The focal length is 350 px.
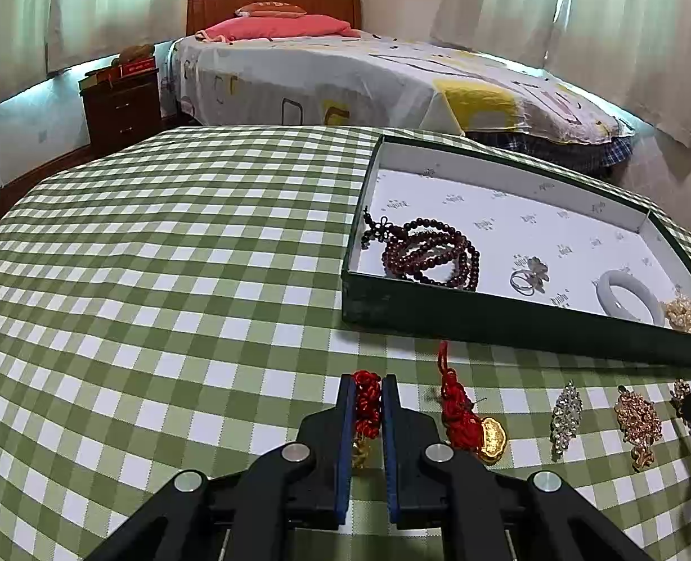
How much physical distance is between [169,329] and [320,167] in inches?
8.61

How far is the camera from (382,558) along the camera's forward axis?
0.319 ft

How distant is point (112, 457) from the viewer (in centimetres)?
11.5

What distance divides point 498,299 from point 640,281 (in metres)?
0.22

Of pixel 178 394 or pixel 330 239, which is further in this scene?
pixel 330 239

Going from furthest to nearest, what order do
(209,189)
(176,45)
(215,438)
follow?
(176,45), (209,189), (215,438)

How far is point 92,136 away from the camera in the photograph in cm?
142.8

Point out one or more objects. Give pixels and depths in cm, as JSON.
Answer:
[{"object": "tabletop", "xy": [144, 275], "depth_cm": 20.2}, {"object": "red knotted charm", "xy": [368, 407], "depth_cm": 10.8}]

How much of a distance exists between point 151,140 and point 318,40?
133.9 cm

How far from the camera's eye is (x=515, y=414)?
5.70 inches

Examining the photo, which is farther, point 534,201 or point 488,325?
point 534,201

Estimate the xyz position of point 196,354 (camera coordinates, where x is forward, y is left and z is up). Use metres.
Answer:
(0.162, 0.076, -0.036)

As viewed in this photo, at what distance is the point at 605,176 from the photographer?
133.5 centimetres

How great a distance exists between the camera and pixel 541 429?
13.8cm

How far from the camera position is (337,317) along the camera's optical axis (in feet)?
0.61

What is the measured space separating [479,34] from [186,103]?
1.62m

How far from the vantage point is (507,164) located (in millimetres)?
306

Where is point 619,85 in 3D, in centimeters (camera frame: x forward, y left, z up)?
(101.5, -121.7, 92.9)
